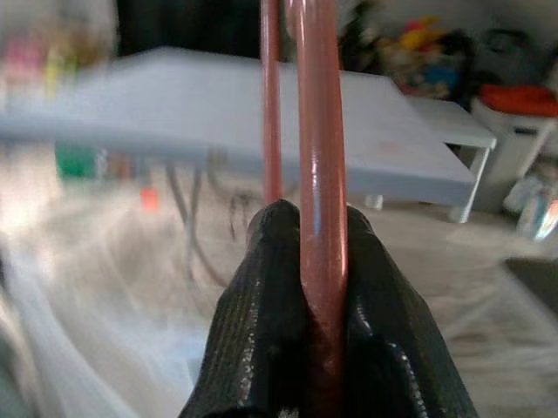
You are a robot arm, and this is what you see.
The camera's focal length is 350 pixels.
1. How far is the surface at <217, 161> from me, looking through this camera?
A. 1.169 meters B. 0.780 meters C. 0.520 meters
C
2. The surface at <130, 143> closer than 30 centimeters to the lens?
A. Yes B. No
B
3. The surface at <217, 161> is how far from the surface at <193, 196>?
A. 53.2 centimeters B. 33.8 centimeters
A
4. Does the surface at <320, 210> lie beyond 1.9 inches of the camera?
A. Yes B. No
A
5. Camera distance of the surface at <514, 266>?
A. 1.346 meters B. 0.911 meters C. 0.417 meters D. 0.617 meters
B
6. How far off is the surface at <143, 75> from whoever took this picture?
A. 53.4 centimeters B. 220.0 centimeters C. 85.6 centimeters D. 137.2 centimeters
C
